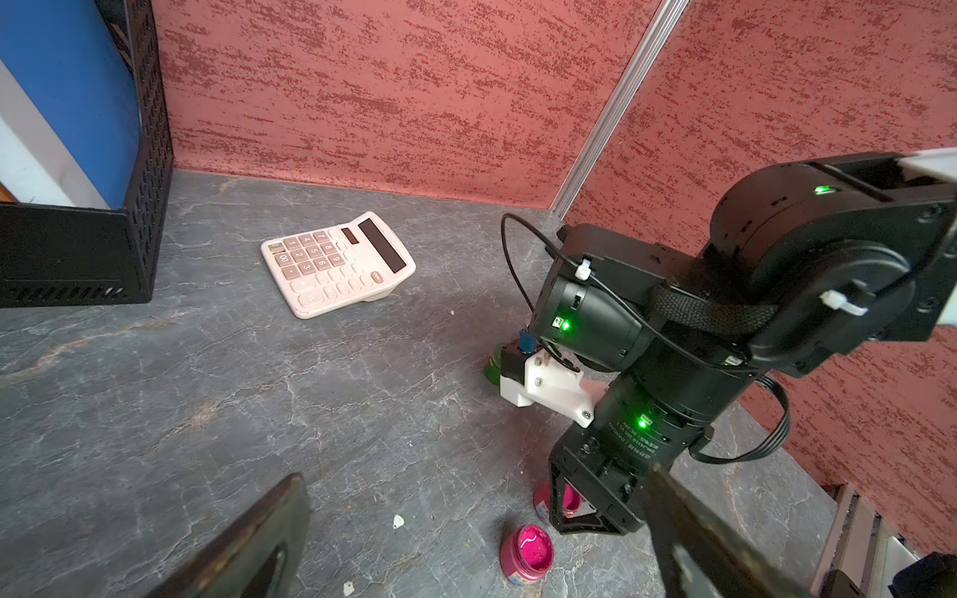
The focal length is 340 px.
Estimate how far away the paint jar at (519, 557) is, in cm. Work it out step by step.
Actual span: about 4.2 cm
Opposite edges: (502, 567), (551, 542)
Apparent span = sqrt((551 - 502)^2 + (567 - 542)^2) = 55 px
Depth = focal length * actual span / apparent span = 340 * 4.2 / 55 = 26.0 cm
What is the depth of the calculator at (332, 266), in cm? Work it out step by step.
Actual span: about 14.7 cm
Opposite edges: (276, 283), (404, 246)
Apparent span = sqrt((404 - 276)^2 + (283 - 246)^2) = 133 px
Depth = focal length * actual span / apparent span = 340 * 14.7 / 133 = 37.6 cm
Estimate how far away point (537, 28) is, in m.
0.572
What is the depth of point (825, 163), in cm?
17.3
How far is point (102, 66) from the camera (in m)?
0.317
